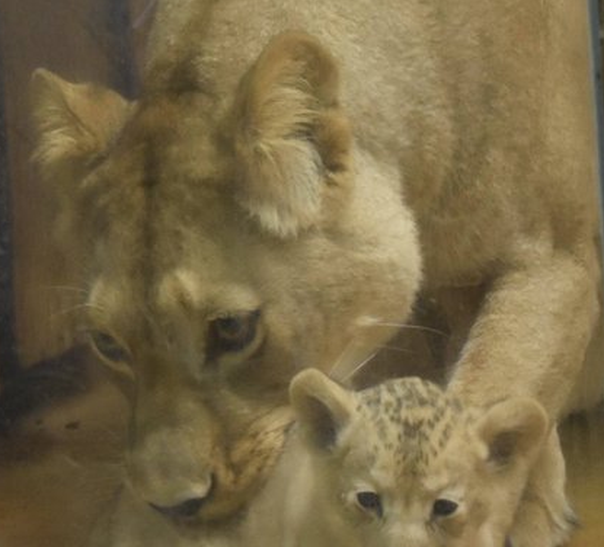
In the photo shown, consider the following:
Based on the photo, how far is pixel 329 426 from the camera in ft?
7.68

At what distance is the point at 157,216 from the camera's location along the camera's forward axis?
7.81 feet

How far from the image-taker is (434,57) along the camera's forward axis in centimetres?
239

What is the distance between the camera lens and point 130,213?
240 centimetres

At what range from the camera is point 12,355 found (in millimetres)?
2586

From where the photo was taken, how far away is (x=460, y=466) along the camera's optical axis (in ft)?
7.66

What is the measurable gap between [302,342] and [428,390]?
0.55 ft

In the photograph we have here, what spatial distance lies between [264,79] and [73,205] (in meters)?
0.32

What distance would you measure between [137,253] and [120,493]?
1.12 feet

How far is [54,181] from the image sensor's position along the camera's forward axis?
2.50m

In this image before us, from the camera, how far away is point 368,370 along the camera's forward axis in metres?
2.36

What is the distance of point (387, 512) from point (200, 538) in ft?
0.87

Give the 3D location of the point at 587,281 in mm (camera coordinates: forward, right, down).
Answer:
(2382, 359, 10)

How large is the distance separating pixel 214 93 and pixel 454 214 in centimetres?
34

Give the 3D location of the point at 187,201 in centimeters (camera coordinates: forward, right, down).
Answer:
(237, -14, -9)

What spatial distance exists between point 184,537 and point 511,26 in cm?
77

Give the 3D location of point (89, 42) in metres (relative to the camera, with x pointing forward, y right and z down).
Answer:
(2.50, -0.28, -0.30)

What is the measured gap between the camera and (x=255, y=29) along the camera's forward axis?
2.40m
